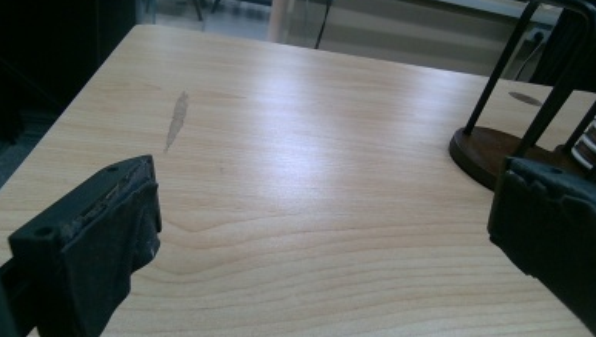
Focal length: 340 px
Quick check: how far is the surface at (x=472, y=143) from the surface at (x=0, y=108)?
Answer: about 135 centimeters
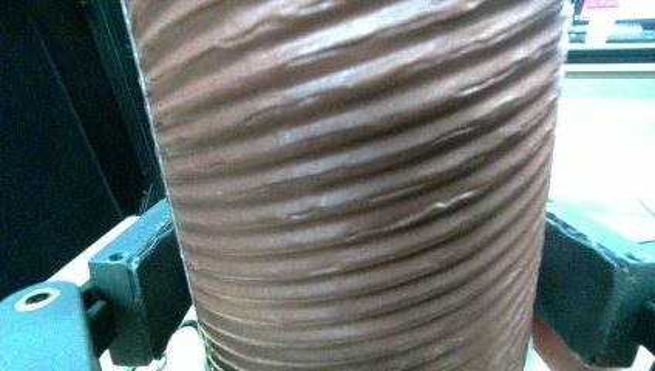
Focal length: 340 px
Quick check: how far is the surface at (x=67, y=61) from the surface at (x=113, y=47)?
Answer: about 15 centimeters
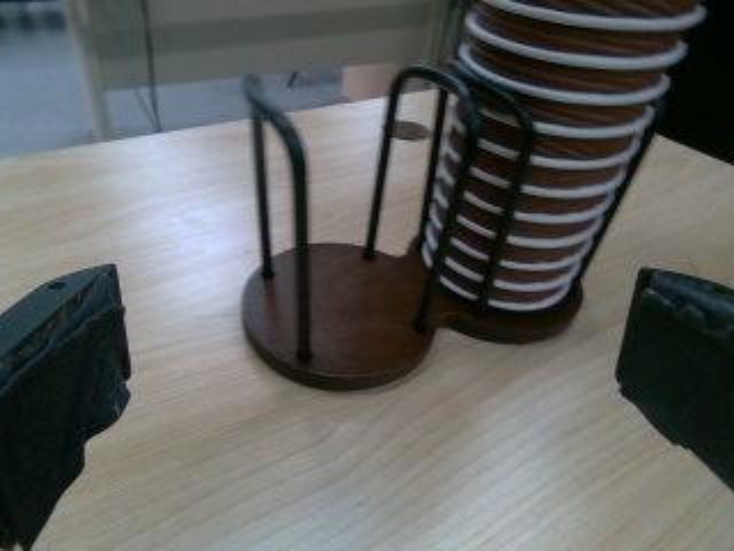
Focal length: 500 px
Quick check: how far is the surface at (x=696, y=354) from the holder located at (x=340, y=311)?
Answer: about 20 centimeters
